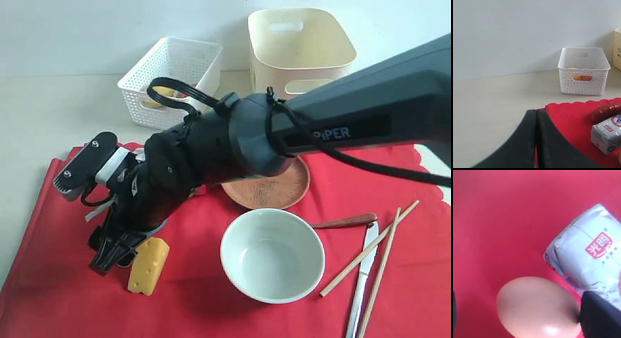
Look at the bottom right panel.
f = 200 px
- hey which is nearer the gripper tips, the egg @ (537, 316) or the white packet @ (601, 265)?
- The egg
